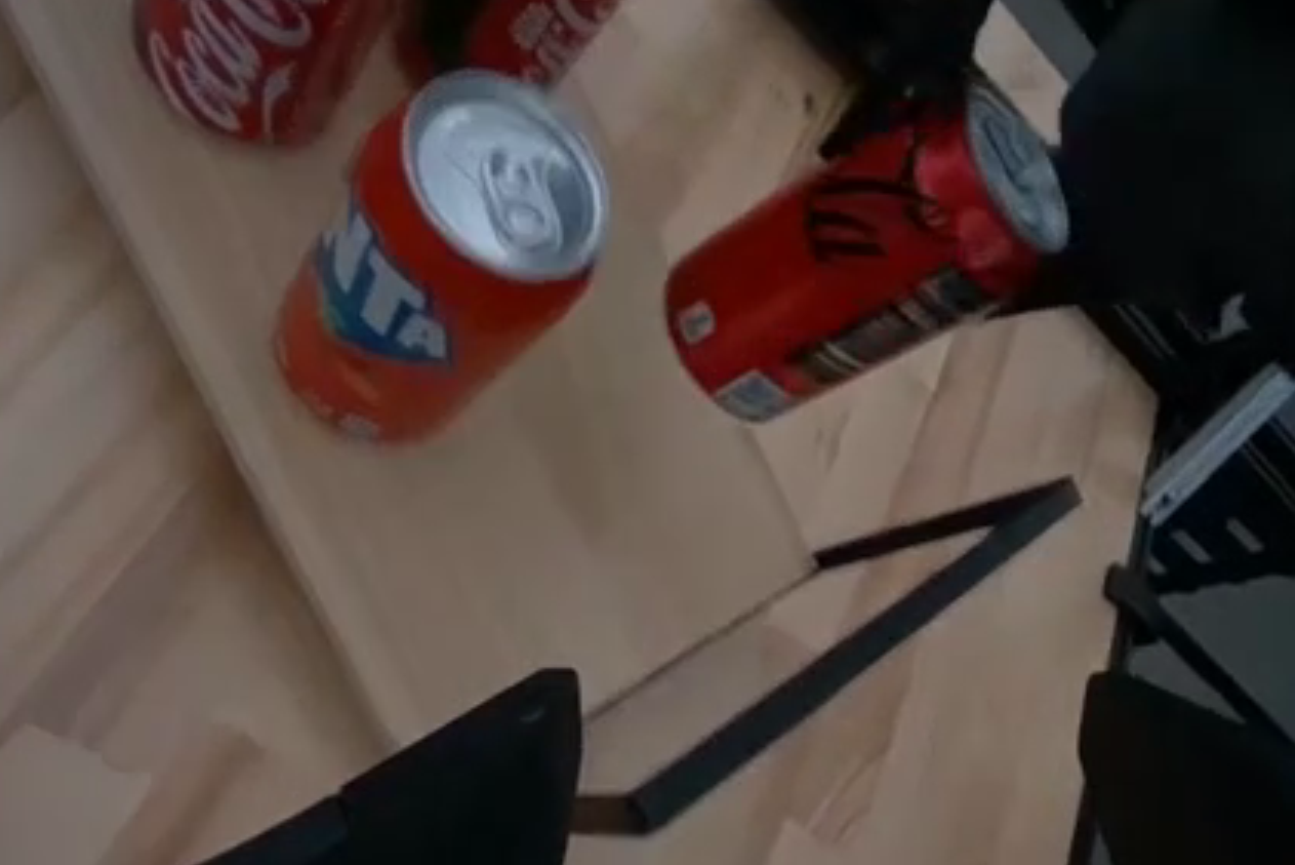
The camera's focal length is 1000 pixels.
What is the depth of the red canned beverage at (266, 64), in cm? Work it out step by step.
True size ≈ 6.6 cm
Endpoints: (146, 64), (358, 64)
Apparent size = 358 − 146 = 212 px
Depth = focal length × true size / apparent size = 1000 × 6.6 / 212 = 31.1 cm
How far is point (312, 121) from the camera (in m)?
0.330
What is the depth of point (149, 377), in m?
0.337
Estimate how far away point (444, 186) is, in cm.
24.2
